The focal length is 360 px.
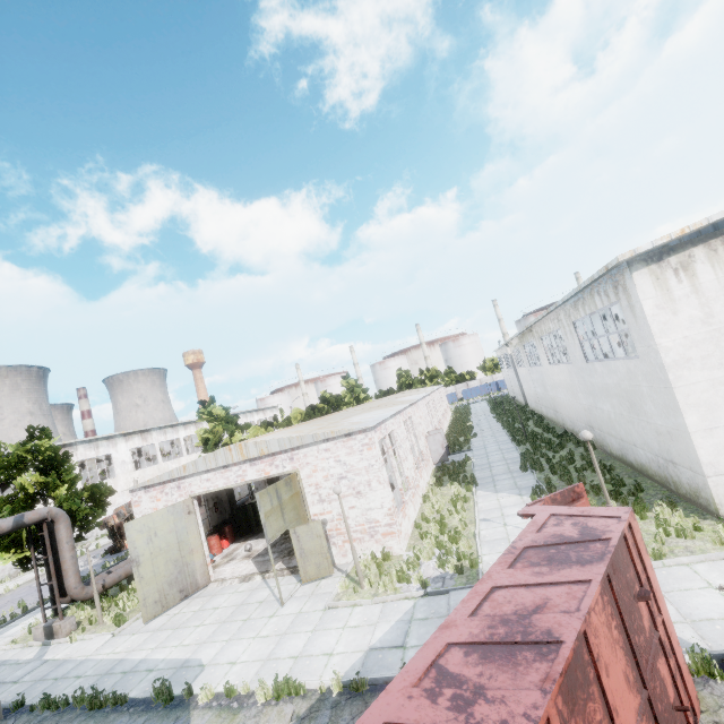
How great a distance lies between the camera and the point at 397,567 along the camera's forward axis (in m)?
13.0

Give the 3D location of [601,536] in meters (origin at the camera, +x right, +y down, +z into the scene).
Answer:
(3.58, 2.61, 5.41)

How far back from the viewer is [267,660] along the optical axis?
9.88 m

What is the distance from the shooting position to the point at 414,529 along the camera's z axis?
52.4ft

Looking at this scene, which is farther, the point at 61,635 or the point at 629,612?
the point at 61,635

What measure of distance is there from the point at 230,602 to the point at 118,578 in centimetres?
787

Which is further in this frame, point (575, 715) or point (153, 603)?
point (153, 603)

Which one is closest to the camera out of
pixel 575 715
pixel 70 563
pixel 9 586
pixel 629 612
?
pixel 575 715

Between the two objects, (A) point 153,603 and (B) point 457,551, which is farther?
(A) point 153,603

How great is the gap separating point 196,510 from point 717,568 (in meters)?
18.1

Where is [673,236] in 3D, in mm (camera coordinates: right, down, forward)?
(8838, -3545, 10266)

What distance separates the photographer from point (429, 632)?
9148 mm

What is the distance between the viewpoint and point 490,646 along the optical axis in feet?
13.0

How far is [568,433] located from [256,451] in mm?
20493

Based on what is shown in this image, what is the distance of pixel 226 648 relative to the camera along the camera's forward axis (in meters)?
11.0

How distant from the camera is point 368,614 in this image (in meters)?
10.6

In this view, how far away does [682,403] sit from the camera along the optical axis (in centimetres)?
1061

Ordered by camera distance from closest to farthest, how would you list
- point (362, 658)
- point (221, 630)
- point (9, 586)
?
point (362, 658), point (221, 630), point (9, 586)

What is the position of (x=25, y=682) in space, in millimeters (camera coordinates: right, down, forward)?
(-11432, 10894, 12297)

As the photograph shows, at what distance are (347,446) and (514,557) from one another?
958 centimetres

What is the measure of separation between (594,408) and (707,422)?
8252 millimetres

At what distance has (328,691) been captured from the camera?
26.8ft

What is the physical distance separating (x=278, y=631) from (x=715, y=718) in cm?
1008
